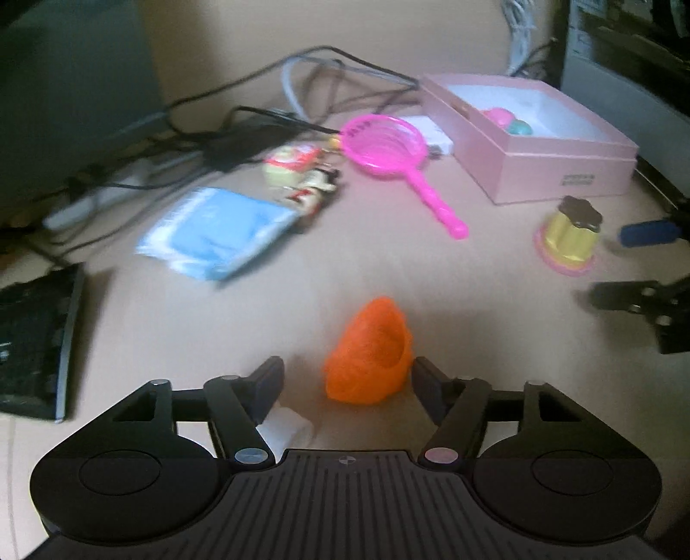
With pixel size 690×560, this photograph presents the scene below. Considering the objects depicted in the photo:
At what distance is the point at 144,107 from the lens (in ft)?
0.728

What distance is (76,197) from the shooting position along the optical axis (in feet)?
1.041

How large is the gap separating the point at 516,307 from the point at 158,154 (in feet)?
1.506

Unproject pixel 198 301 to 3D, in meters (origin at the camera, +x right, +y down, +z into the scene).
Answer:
(-0.109, 0.008, 0.223)

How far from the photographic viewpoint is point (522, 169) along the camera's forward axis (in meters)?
0.235

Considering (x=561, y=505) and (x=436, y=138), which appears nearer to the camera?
(x=561, y=505)

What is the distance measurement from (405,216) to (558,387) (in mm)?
174

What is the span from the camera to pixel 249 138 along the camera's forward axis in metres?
0.339

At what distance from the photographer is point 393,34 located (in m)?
0.340

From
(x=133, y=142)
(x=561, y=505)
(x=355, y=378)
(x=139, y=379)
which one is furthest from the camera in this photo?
(x=133, y=142)

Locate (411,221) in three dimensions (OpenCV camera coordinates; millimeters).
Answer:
(52, -56, 255)

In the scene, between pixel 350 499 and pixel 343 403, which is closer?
pixel 350 499

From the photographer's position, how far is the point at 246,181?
321 mm

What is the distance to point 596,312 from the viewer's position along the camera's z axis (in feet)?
0.600

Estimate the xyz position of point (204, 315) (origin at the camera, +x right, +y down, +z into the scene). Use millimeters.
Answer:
(-100, 18, 214)

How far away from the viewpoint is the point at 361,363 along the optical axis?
151mm

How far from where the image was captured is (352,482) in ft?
0.179

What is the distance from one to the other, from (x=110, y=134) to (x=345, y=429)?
1.070ft

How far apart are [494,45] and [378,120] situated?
0.973ft

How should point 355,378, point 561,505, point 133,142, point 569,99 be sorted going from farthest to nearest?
point 569,99 > point 133,142 > point 355,378 > point 561,505

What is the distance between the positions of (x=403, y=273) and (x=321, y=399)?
0.102 metres

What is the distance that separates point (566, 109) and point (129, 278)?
55.2 cm

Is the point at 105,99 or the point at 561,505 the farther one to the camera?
the point at 105,99
